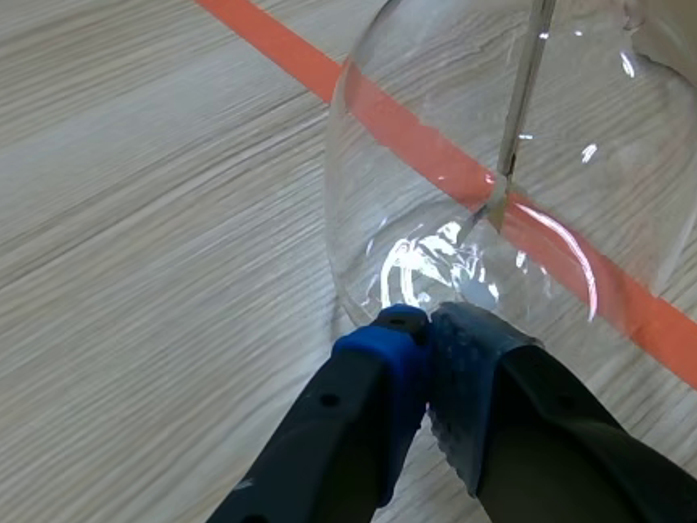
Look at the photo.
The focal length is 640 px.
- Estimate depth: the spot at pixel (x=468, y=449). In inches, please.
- 5 in
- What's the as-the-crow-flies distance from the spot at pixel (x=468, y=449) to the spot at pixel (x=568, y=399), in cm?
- 3 cm
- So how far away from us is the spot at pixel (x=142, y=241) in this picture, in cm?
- 21 cm
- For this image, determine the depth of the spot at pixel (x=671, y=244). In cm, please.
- 20 cm
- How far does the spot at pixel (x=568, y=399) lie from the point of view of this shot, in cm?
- 10 cm
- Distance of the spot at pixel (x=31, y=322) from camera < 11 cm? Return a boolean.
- false
